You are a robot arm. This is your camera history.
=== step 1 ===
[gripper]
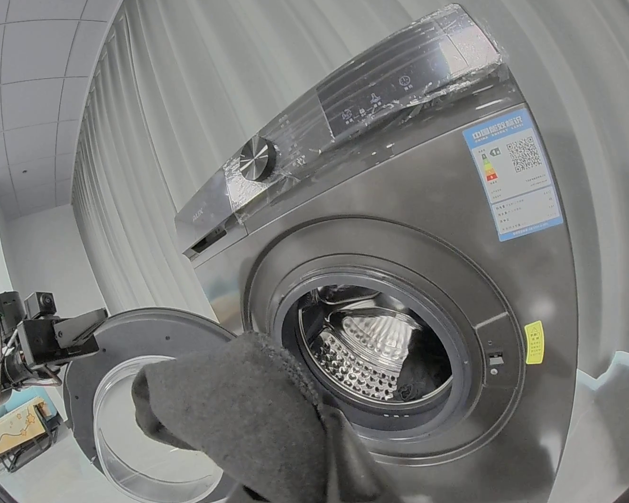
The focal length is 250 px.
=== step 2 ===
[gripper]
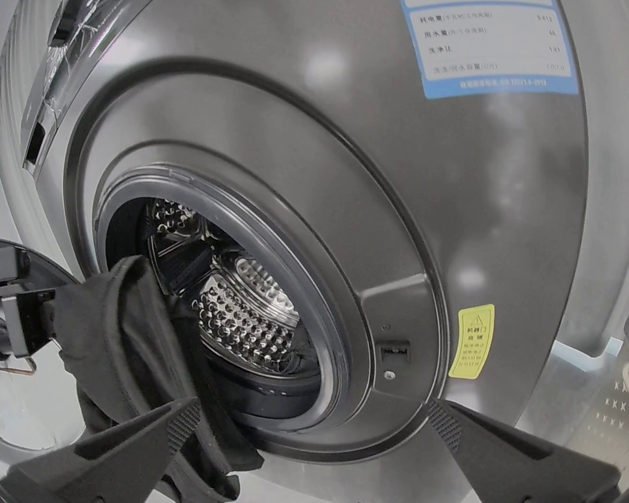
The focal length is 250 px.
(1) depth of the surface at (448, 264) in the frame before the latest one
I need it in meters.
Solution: 0.248 meters.
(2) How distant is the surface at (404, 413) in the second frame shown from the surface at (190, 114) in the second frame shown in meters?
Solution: 0.256 meters.
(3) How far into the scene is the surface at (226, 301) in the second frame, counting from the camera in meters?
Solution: 0.548 meters.
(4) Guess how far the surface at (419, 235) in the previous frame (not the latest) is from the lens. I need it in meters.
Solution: 0.255 meters.
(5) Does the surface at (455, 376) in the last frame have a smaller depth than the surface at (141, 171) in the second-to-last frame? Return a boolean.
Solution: True
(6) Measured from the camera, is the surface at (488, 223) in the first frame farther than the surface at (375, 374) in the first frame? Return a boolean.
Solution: False
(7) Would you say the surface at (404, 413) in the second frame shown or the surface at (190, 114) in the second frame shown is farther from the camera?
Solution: The surface at (404, 413) in the second frame shown.
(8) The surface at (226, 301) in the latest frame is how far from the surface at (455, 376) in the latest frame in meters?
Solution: 0.513 meters.
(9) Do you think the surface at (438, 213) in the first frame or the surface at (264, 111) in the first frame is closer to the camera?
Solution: The surface at (438, 213) in the first frame.
